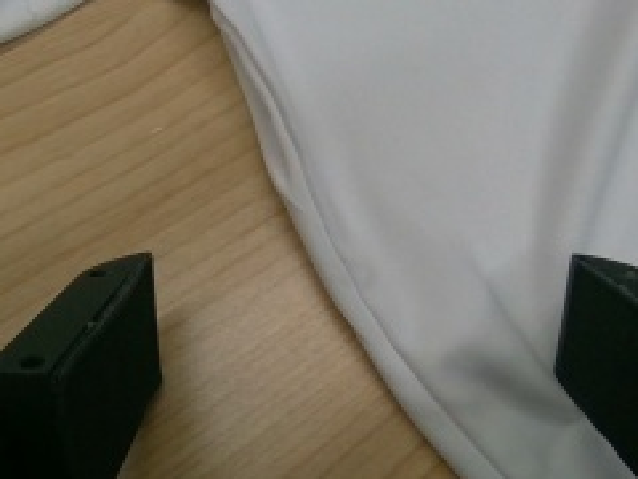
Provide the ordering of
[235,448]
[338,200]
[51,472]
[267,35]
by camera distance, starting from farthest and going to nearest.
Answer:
[267,35] > [338,200] > [235,448] > [51,472]

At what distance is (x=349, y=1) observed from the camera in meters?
0.147

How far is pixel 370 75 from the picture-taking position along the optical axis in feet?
0.444

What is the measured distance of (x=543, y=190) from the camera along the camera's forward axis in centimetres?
12.1

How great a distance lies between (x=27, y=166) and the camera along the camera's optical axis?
0.122 metres

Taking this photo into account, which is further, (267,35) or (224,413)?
(267,35)

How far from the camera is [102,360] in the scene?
7.1 centimetres

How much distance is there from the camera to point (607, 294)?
8.1 centimetres

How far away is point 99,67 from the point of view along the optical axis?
0.444 ft

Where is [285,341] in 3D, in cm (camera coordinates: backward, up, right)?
(-10.6, -1.9, -0.6)

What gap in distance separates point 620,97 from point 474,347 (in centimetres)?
7.2

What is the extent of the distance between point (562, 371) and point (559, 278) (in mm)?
28

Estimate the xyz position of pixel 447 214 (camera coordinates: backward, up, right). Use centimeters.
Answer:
(-11.8, 0.5, 2.6)

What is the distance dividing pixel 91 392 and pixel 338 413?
0.047 meters

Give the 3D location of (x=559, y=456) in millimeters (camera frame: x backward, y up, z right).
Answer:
(-87, -33, 37)

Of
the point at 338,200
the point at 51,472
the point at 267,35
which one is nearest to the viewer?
the point at 51,472

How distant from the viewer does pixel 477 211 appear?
0.118 metres

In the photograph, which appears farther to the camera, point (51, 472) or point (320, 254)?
point (320, 254)

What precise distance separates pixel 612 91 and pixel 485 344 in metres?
0.070

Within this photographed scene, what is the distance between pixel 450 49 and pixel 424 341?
0.074 metres

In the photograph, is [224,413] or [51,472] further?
[224,413]

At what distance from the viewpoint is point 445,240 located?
0.377 feet

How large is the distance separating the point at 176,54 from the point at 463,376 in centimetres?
9.7
